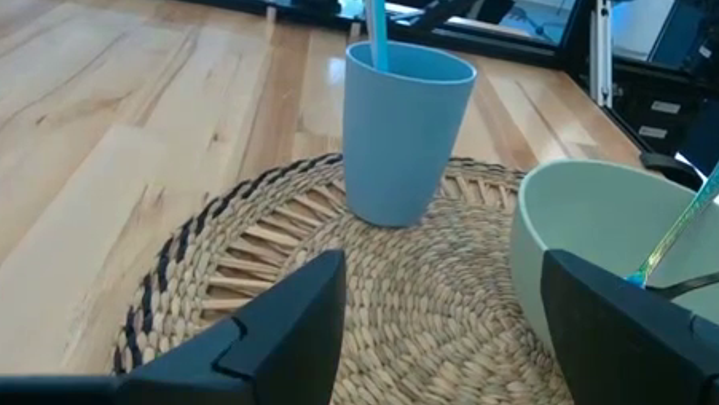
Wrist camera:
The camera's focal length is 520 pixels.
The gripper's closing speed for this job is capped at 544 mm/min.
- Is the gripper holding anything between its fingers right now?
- No, nothing
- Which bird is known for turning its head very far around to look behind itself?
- An owl
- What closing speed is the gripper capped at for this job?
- The gripper's closing speed is capped at 544 mm/min.
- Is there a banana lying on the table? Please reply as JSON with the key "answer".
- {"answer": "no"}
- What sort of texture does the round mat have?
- Woven, like braided straw
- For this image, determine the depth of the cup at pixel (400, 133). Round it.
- 29cm
